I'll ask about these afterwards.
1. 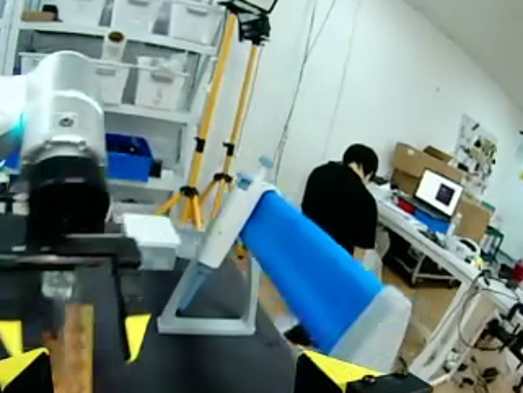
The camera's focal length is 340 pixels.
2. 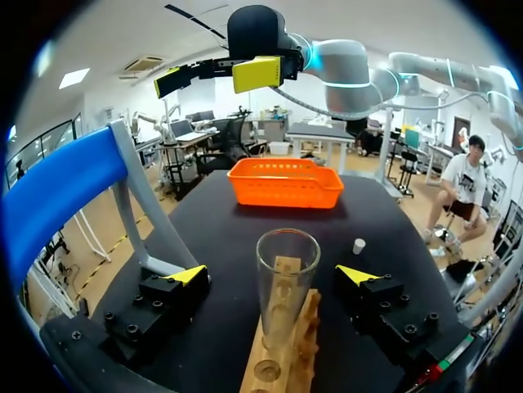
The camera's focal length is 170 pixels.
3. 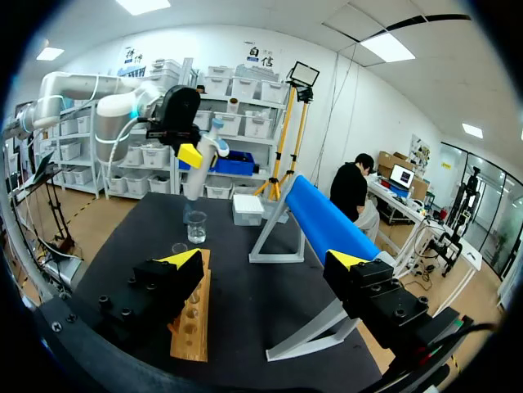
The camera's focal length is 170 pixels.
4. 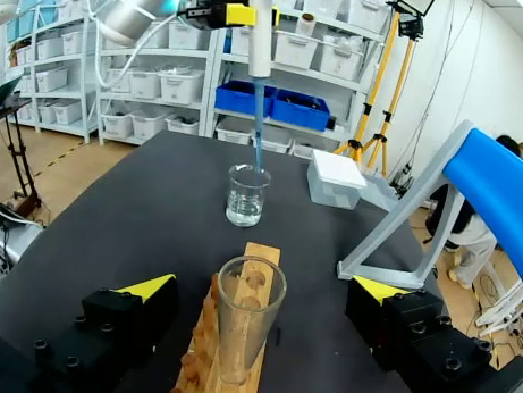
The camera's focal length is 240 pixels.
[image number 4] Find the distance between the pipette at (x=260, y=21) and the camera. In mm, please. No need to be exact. 212
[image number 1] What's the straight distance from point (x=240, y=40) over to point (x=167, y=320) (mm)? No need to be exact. 2088
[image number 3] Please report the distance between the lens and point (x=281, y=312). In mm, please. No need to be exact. 318
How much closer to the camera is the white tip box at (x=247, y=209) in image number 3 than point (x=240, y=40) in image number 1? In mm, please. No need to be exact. 1546
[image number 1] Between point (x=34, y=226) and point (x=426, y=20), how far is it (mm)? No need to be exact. 3956
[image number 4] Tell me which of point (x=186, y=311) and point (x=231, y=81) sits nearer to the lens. point (x=186, y=311)
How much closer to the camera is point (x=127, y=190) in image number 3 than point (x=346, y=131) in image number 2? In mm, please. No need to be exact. 2106
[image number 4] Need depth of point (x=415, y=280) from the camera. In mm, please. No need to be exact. 320
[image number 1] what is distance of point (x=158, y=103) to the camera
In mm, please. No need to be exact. 1809
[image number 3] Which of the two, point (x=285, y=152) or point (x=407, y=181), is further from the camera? point (x=285, y=152)
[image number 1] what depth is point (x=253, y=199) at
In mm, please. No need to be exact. 391
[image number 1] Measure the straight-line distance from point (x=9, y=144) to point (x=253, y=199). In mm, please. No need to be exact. 296
